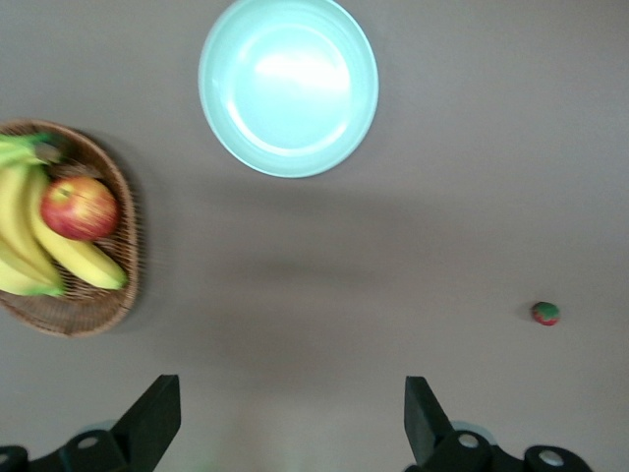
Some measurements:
Operator: Compute the depth of the red-yellow apple at (80, 207) in camera coordinates. Report lengths in inches. Number only.
Robot: 16.4
Operator: Looking at this photo, what's the depth of the spot at (120, 121), in inches? Number only.
Robot: 18.0
Operator: Estimate the camera's range to the spot at (607, 99). Report lengths in inches. Number only.
Robot: 17.5
Operator: Work out whether the spot at (385, 391) or the spot at (155, 195) is the more distant one.
Robot: spot at (385, 391)
